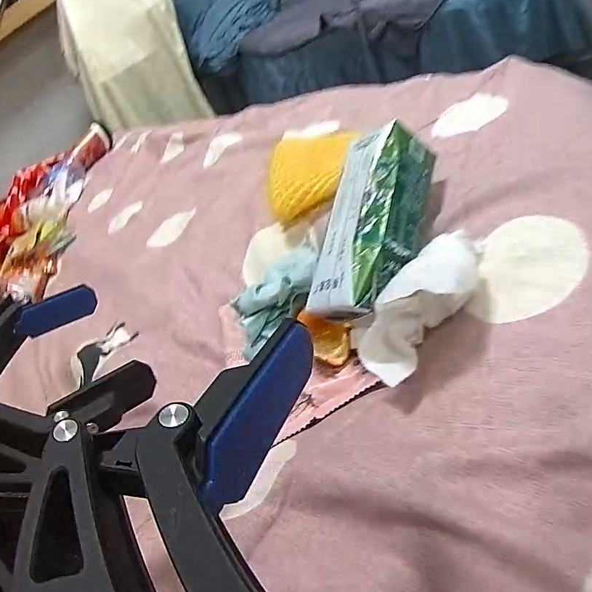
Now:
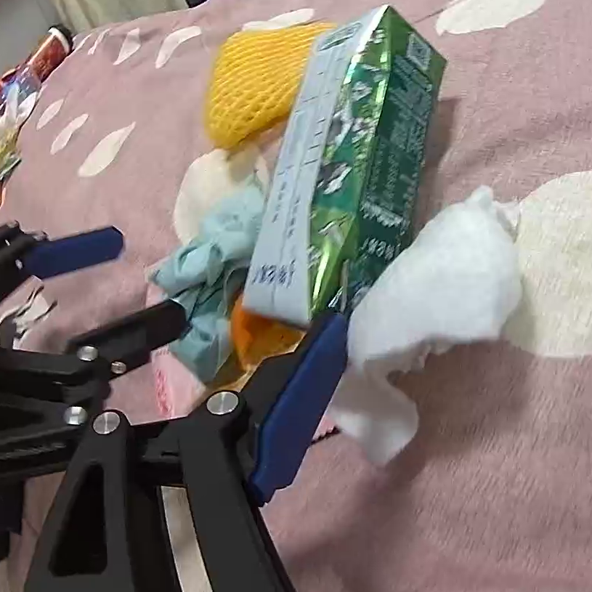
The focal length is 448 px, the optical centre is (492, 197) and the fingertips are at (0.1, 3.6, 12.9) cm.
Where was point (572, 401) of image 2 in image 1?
[511, 344]
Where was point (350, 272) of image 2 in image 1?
[378, 278]
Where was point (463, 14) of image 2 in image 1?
[450, 122]
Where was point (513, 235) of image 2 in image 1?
[478, 257]
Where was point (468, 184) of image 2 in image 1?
[452, 230]
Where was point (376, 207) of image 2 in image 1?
[394, 242]
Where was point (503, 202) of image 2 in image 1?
[474, 239]
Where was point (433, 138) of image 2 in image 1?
[429, 205]
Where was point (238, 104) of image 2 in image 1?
[292, 190]
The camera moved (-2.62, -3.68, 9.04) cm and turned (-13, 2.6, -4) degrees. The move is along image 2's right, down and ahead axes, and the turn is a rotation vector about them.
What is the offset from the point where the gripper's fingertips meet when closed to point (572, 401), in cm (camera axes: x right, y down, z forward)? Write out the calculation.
In image 1: (511, 344)
Lens distortion: significant, but it mostly cancels in the depth
With the camera's turn undone = (511, 344) rotated by (13, -2.6, 4) degrees = (484, 238)
Shift in y = 238 − 401 = -163 px
Pixels from centre = 238 − 197 = 41 px
Depth = (focal length × move down − pixels from centre × move ahead) / shift = (448 × (-3.68) − 41 × 9.04) / (-163) = (-1648.64 − 370.64) / (-163) = -2019.28 / (-163) = 12.4 cm
Right of the camera ≈ 2.4 cm
Down from the camera ≈ 6.2 cm
From the fingertips = (right, down, depth) − fingertips = (2.4, 6.2, 12.4) − (0.1, 3.6, 12.9) = (2.3, 2.6, -0.5) cm
Would the fingertips close on that exact spot? no
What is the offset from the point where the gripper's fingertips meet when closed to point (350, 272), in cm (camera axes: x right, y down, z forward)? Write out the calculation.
In image 1: (378, 278)
Lens distortion: small
With the camera's turn undone = (378, 278) rotated by (13, -2.6, 4) degrees = (356, 167)
Shift in y = 167 − 272 = -105 px
Pixels from centre = 167 − 197 = -30 px
Depth = (focal length × move down − pixels from centre × move ahead) / shift = (448 × (-3.68) − (-30) × 9.04) / (-105) = (-1648.64 − (-271.2)) / (-105) = -1377.44 / (-105) = 13.1 cm
Right of the camera ≈ -4.3 cm
Down from the camera ≈ 2.3 cm
From the fingertips = (right, down, depth) − fingertips = (-4.3, 2.3, 13.1) − (0.1, 3.6, 12.9) = (-4.4, -1.3, 0.2) cm
Would the fingertips close on that exact spot? maybe
